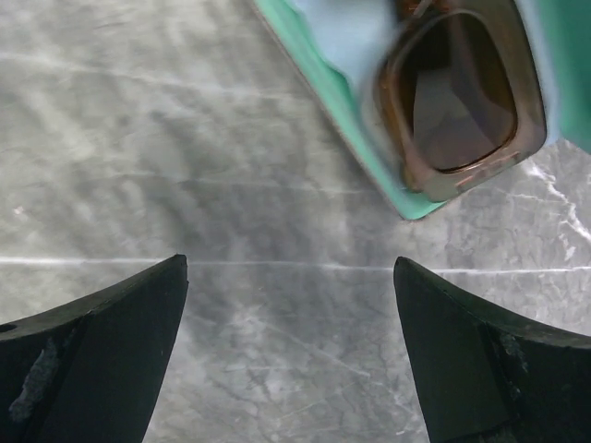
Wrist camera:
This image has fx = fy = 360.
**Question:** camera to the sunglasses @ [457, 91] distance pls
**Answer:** 10.9 cm

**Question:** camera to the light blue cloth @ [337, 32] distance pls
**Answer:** 12.1 cm

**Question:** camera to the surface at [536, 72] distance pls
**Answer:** 10.6 cm

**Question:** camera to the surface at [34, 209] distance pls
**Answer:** 13.6 cm

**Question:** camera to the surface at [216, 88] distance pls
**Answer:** 12.5 cm

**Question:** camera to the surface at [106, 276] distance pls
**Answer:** 15.7 cm

